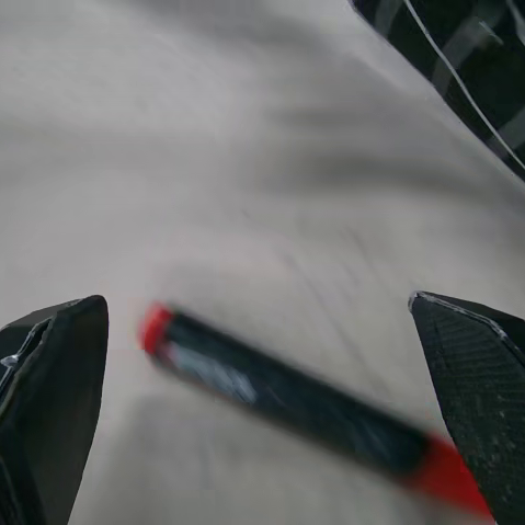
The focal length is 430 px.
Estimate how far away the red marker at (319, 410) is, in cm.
12.5
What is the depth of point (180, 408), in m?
0.13
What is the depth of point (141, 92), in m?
0.20
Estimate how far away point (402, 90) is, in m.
0.23
